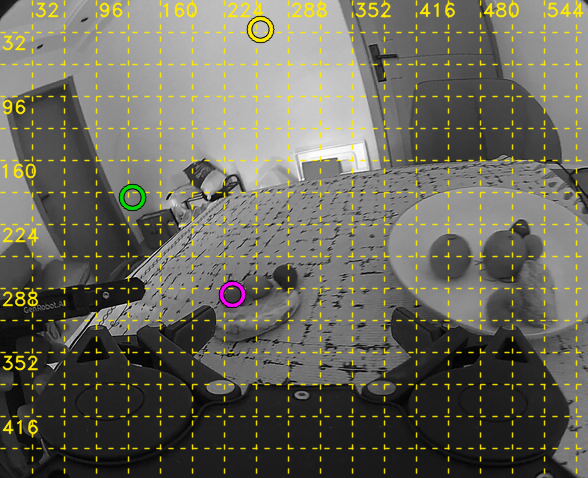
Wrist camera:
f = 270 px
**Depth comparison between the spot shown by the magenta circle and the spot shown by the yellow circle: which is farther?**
the spot shown by the yellow circle

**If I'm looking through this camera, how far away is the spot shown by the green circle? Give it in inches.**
92.9 in

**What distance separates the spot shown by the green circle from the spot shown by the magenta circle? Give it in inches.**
107.0 in

